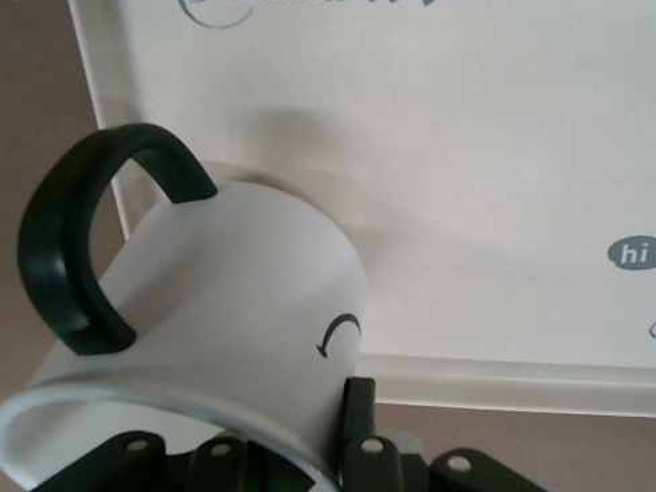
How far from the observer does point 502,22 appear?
0.157 meters

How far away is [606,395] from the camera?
0.756 ft

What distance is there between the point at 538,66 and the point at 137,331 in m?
0.142

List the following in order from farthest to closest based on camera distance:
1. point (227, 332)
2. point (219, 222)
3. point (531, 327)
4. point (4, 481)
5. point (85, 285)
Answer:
point (4, 481) > point (531, 327) > point (219, 222) > point (227, 332) > point (85, 285)

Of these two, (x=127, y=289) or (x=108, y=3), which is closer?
(x=127, y=289)

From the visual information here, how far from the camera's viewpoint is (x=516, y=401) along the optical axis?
9.20 inches

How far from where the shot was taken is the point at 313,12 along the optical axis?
16.2cm

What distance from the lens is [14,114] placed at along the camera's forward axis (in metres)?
0.196

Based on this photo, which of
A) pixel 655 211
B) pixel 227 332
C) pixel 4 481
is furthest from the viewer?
pixel 4 481

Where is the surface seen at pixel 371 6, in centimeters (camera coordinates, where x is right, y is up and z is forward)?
(1.4, 7.5, 15.9)

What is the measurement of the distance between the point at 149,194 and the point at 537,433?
21.2 centimetres

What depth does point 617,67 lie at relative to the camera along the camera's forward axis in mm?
159

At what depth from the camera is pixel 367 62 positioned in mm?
169

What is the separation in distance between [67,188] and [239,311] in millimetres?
50

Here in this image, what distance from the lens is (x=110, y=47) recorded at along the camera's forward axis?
0.577 feet

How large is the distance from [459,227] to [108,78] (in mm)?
136

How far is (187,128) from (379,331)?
11.5cm

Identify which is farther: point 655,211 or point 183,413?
point 655,211

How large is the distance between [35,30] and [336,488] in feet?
0.565

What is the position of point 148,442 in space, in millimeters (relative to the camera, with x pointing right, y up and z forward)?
(-39, -43, 117)

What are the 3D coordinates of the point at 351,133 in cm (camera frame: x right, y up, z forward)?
(0.8, 4.0, 18.2)

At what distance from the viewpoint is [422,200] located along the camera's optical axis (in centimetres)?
19.3

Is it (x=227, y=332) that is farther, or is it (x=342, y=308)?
(x=342, y=308)
